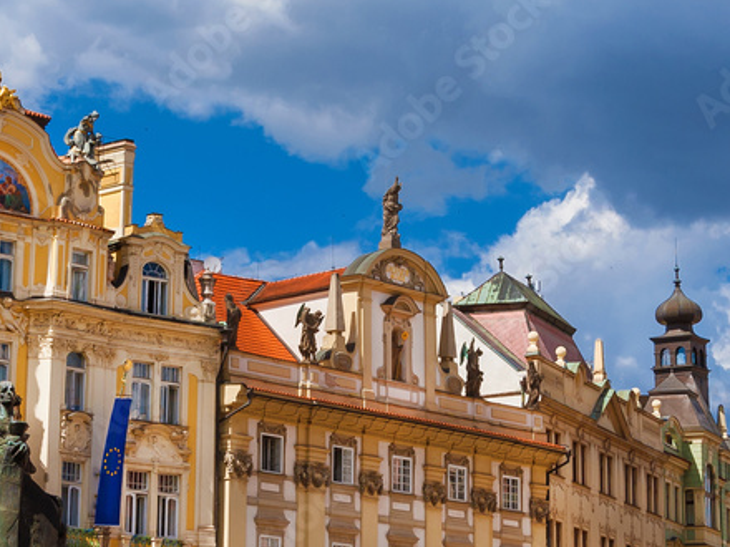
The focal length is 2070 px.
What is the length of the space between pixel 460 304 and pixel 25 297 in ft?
70.9

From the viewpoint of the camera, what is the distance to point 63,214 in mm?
46161

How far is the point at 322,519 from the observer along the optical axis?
49.5 metres

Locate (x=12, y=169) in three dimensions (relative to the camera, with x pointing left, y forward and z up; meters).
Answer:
(7.82, 45.89, 2.30)

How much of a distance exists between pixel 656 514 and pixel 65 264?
26.1 m

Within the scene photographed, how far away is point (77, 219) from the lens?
46.4 meters

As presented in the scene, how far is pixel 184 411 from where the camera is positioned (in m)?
47.3

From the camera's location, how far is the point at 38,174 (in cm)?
4630

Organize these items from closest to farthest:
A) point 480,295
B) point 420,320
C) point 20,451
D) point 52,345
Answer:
point 20,451, point 52,345, point 420,320, point 480,295

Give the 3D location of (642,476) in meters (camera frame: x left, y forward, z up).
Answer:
(-8.62, 64.47, -6.30)

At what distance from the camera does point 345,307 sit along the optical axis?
5235 cm

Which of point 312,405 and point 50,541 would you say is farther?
point 312,405

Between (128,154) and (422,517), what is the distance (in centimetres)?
1165

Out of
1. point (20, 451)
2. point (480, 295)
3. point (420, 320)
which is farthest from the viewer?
point (480, 295)

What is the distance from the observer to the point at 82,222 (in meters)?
46.2

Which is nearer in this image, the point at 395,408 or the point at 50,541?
the point at 50,541

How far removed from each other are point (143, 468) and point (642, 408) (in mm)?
23382

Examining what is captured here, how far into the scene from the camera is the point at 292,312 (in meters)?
53.9

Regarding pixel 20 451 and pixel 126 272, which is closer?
pixel 20 451

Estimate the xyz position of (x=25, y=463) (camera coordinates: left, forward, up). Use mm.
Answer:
(2812, 17163, -1575)

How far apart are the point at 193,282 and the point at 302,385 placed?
142 inches

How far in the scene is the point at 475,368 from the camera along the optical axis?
2157 inches

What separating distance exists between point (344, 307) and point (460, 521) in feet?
20.5
